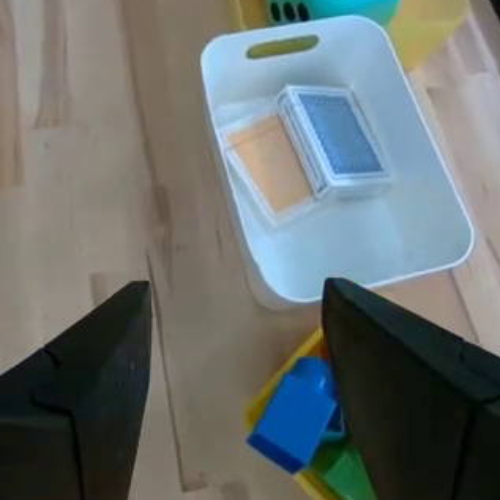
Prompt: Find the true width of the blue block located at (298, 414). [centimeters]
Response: 3.2 centimeters.

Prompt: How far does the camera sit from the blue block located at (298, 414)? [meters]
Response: 0.271 meters.

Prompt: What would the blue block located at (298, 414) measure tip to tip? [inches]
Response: 1.8 inches.

